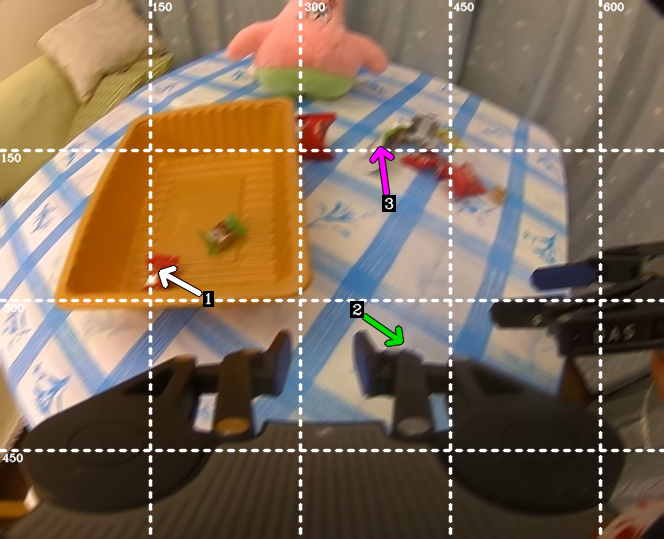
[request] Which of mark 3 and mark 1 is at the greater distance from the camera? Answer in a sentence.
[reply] Of mark 3 and mark 1, the more distant from the viewpoint is mark 3.
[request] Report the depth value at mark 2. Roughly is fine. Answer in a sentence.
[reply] The distance between the lens and mark 2 is 25 centimetres.
